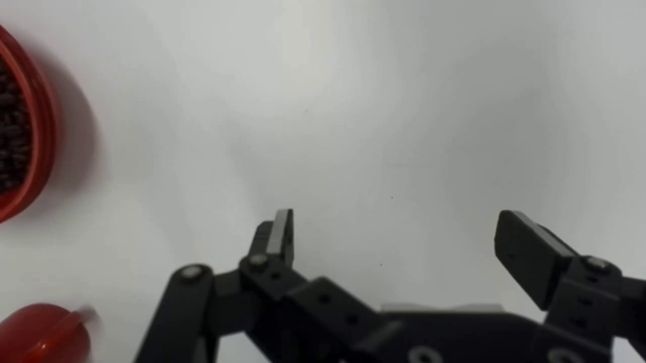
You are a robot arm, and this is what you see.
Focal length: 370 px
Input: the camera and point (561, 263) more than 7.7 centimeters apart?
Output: Yep.
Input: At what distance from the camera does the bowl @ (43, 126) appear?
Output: I'd estimate 24.9 centimeters.
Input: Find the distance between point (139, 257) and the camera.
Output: Estimated at 34.7 centimeters.
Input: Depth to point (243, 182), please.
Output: The depth is 32.3 centimeters.
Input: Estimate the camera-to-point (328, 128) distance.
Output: Its depth is about 30.8 centimeters.
